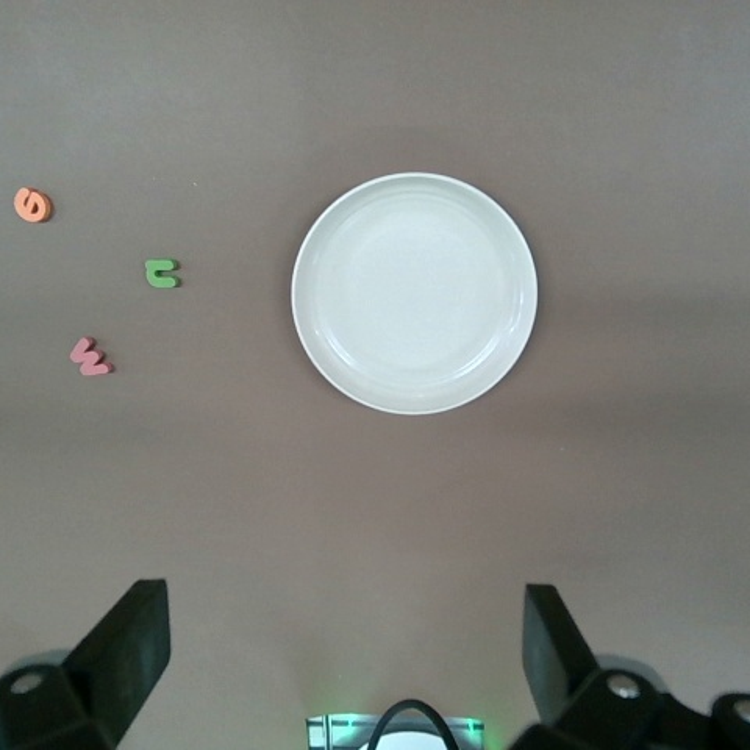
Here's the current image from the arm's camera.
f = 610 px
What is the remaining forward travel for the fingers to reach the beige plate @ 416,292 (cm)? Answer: 35.8 cm.
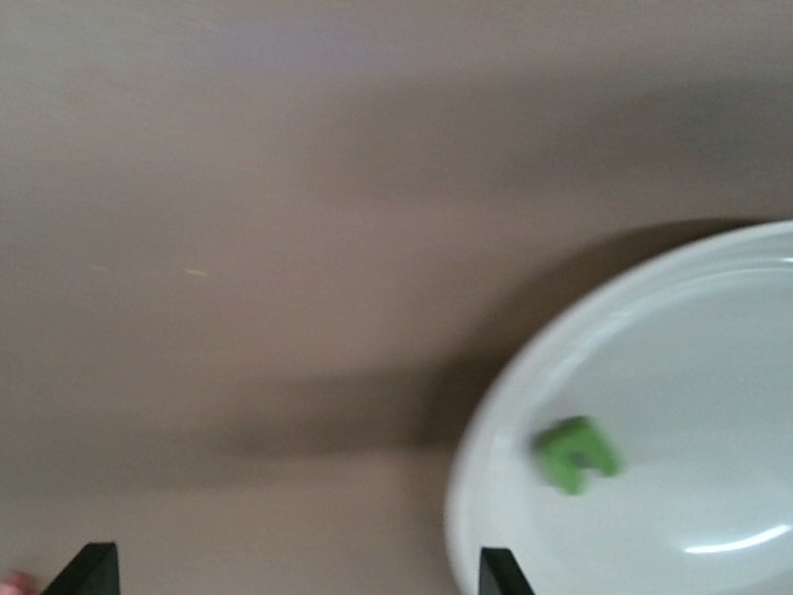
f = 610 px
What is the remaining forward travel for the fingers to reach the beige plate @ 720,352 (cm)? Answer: 4.2 cm.
